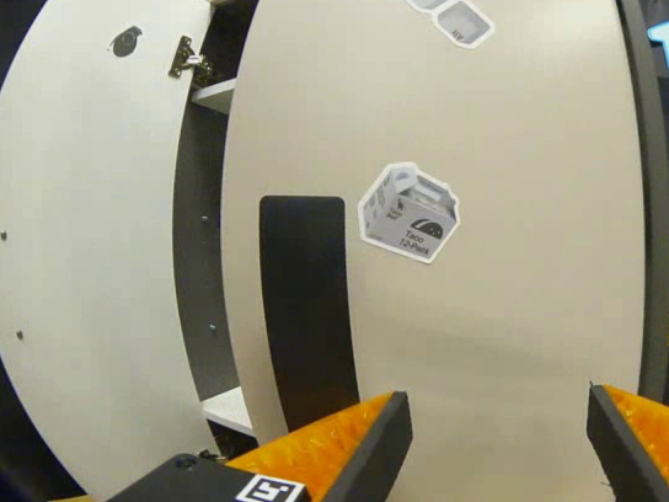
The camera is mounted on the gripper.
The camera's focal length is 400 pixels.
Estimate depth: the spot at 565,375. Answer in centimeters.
20.6 cm, roughly.
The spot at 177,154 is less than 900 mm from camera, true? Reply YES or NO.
YES.
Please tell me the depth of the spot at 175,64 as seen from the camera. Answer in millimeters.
I'd say 408 mm.
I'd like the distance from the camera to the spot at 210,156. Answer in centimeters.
Close to 50.7 cm.
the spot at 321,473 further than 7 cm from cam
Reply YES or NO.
YES.
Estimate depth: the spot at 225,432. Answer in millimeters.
490 mm.
